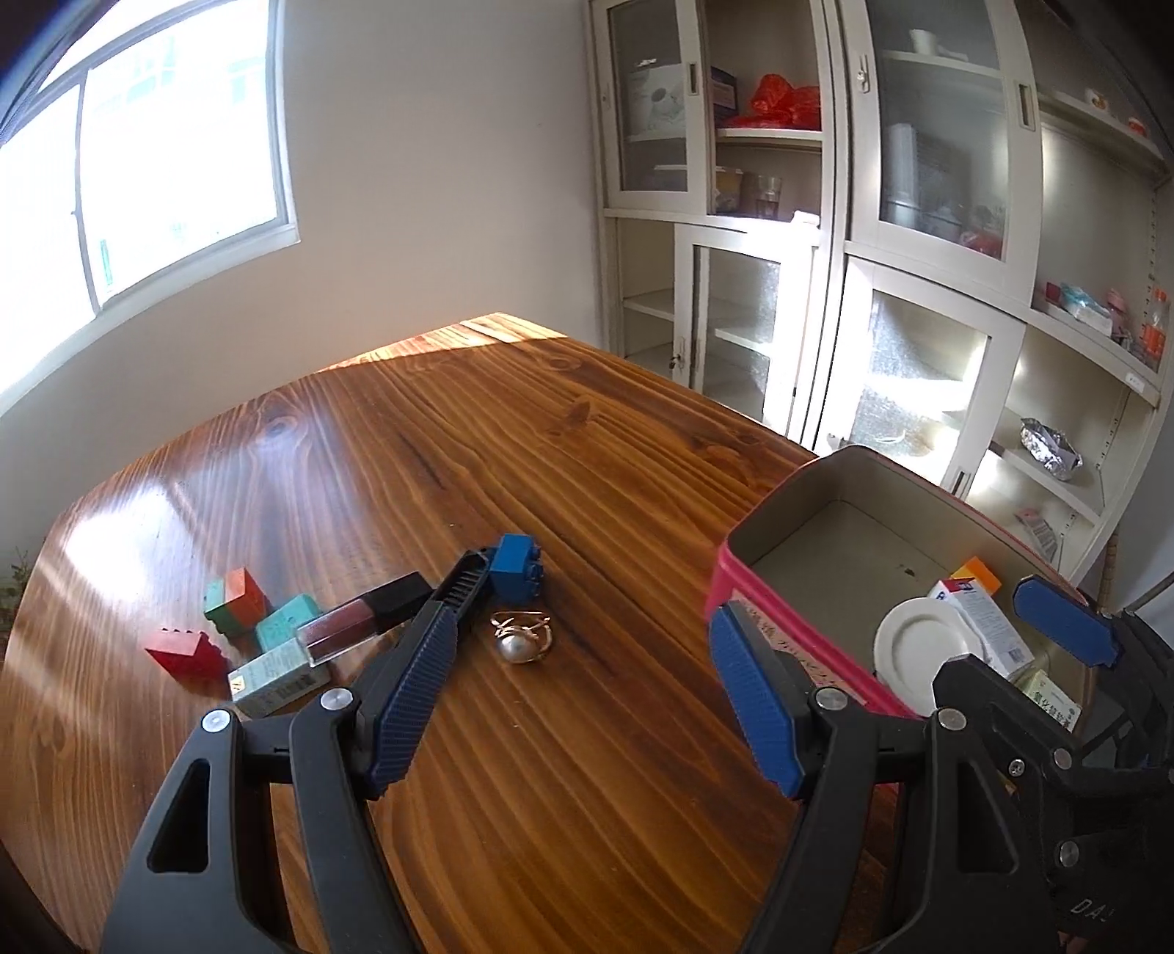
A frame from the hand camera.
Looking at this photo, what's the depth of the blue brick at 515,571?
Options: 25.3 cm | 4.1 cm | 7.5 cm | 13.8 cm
25.3 cm
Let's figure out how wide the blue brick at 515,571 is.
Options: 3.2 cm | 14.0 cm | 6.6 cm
3.2 cm
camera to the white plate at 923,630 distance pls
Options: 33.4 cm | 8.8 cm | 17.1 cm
17.1 cm
